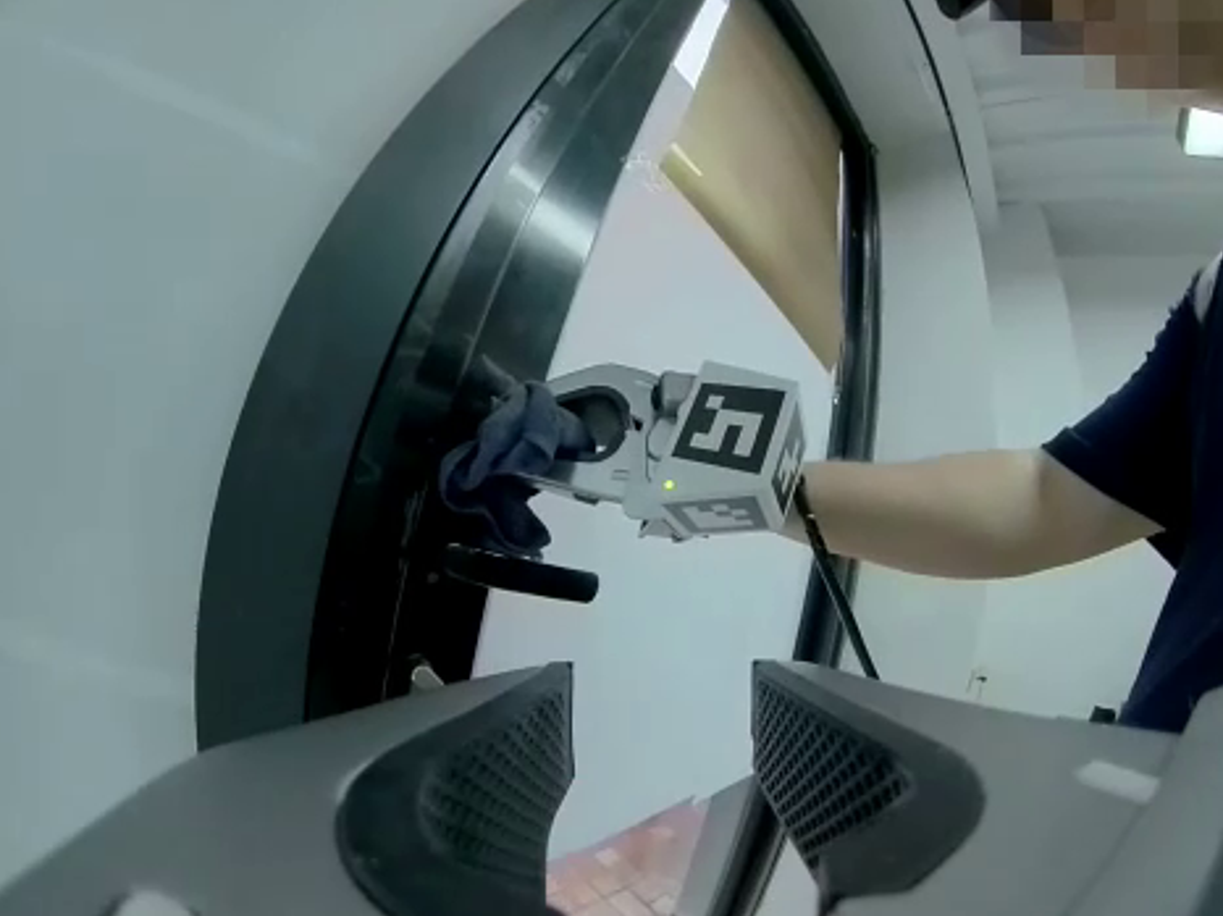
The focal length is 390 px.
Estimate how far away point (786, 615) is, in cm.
70.1
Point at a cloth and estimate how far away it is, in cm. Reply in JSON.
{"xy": [526, 431], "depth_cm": 22.5}
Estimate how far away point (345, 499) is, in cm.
18.9
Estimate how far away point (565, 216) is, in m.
0.318
